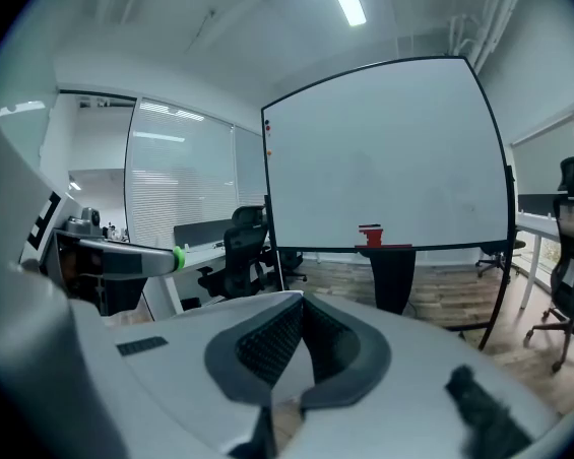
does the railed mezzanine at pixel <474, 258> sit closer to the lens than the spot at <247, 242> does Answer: not in this picture
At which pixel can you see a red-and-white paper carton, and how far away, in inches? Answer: not found
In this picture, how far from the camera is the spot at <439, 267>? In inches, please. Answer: 64.6
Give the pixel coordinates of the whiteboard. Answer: <386, 153>
